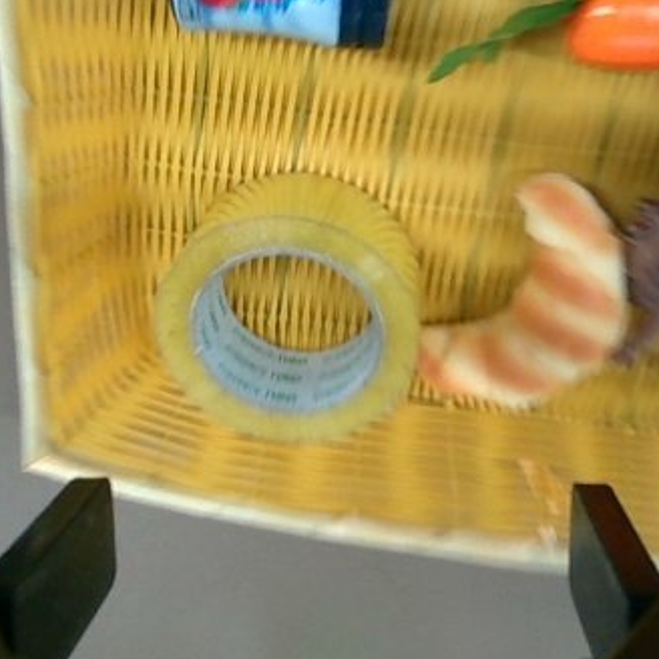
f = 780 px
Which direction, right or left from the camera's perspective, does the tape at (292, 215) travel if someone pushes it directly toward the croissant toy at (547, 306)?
right
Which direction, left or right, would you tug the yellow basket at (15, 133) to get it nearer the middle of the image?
right
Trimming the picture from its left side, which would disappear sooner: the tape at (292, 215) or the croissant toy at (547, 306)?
the tape
